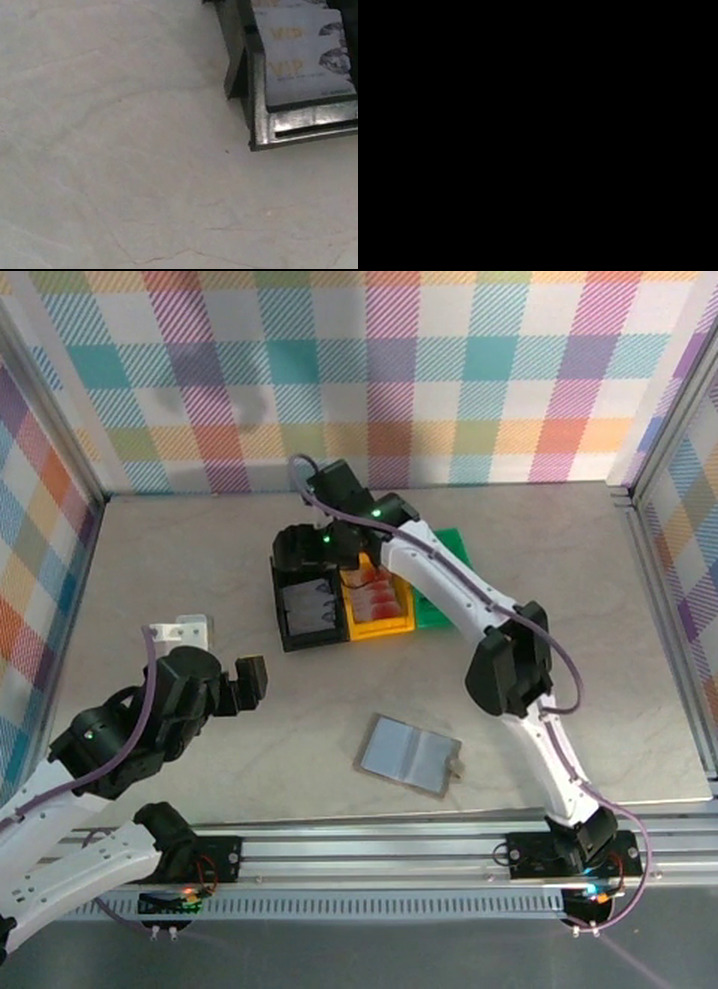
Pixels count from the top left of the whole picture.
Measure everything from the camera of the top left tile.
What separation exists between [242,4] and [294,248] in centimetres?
15.8

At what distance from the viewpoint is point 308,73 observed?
385mm

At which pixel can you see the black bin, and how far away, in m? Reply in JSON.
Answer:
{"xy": [230, 3], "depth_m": 0.339}

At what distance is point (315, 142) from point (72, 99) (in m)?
0.175

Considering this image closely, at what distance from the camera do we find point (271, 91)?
37.4 cm

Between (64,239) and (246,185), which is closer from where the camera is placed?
(64,239)

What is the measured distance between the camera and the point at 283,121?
326 millimetres

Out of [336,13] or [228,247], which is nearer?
[228,247]

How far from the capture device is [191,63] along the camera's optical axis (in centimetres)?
38.9

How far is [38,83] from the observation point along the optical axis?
37.3cm

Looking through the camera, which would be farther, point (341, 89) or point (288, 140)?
point (341, 89)

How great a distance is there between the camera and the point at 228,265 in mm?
323

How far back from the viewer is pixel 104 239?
0.326 meters

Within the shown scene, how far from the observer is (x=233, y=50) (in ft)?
1.153

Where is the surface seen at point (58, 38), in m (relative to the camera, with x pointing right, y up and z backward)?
(-0.089, 0.071, -0.391)

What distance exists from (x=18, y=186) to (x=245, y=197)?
14.7 centimetres

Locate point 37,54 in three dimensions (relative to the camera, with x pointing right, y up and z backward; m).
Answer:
(-0.103, 0.058, -0.384)

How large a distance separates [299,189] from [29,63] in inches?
8.32
